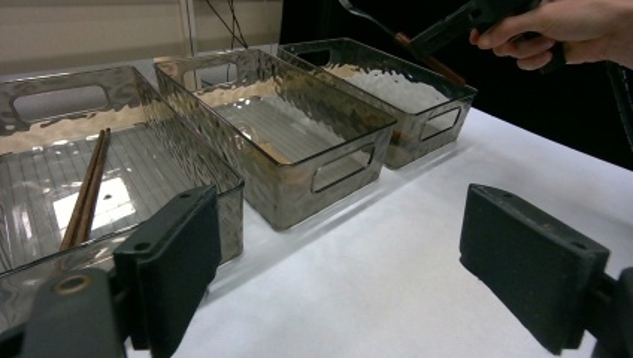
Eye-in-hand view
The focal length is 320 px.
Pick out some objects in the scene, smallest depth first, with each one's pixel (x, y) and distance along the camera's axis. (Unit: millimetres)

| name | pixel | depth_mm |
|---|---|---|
| brown wooden chopsticks | [78, 230] | 264 |
| clear gray plastic bin | [48, 126] | 354 |
| clear gray plastic bin | [430, 111] | 364 |
| clear gray plastic bin | [299, 143] | 416 |

